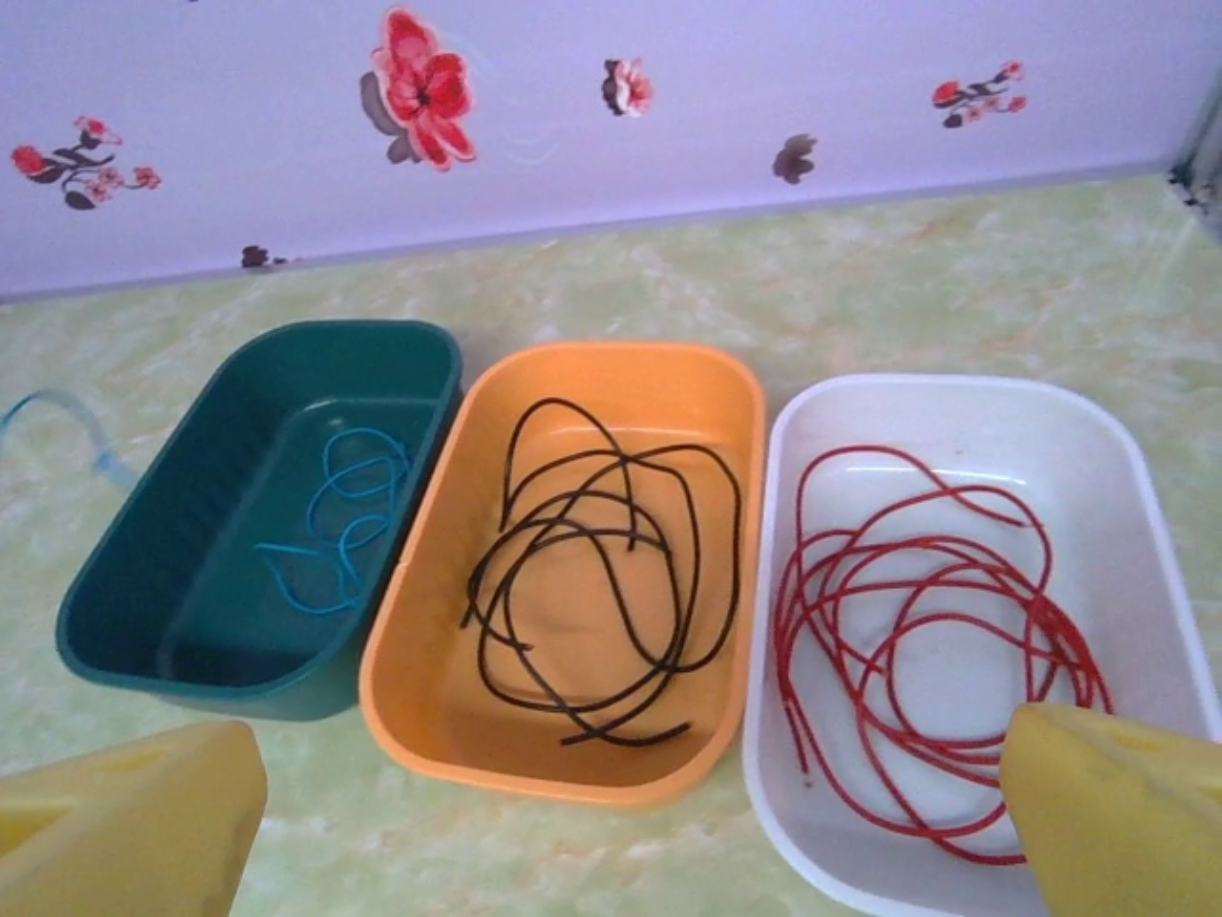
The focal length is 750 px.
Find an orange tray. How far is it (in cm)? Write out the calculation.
Pixel: (430, 640)
Opposite edges: (406, 551), (754, 584)
Apparent size = sqrt((754 - 406)**2 + (584 - 551)**2) = 350 px
True size ~ 16.3 cm
Distance from the camera = focal length * true size / apparent size = 750 * 16.3 / 350 = 34.9 cm
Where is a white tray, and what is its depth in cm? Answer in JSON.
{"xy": [1127, 497], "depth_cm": 32.2}
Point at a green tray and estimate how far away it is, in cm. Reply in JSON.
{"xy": [144, 554], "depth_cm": 40.3}
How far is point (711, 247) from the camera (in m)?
0.574
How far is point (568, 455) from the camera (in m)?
0.451
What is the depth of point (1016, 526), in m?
0.376
